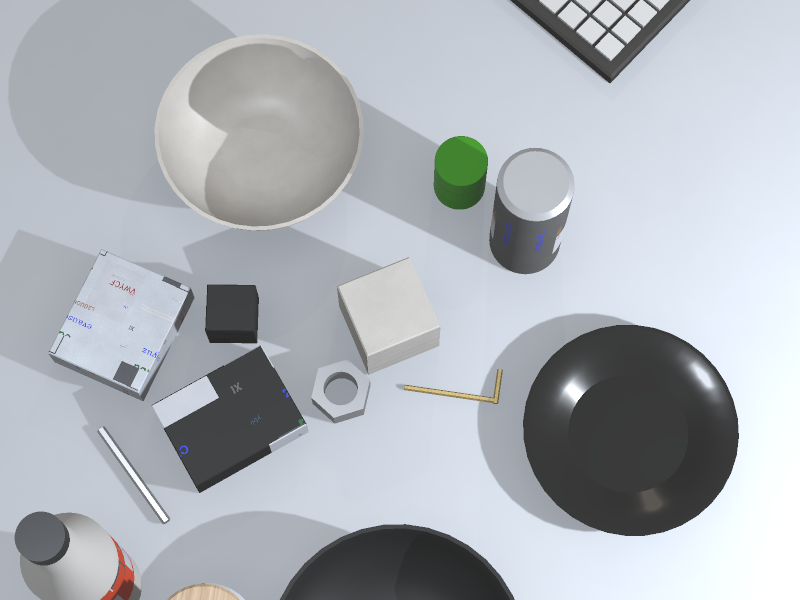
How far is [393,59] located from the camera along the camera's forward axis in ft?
4.80

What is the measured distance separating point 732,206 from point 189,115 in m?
0.41

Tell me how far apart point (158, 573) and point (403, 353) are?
0.24m

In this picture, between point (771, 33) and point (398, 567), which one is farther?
point (771, 33)

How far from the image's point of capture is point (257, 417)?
1358 mm

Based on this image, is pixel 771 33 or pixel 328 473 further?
pixel 771 33

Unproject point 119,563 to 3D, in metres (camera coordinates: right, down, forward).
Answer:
(-0.184, 0.173, 1.246)

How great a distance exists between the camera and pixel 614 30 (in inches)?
57.10

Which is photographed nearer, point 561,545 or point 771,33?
point 561,545

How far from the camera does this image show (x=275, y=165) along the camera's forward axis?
143.5 centimetres

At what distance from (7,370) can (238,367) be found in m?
0.17

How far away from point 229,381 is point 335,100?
0.23m

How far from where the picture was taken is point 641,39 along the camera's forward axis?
4.762 feet

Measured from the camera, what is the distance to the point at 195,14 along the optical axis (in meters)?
1.47

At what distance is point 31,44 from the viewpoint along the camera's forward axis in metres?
1.47

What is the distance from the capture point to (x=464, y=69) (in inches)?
57.49

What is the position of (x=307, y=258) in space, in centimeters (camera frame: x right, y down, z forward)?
(-6.9, -3.1, 141.9)
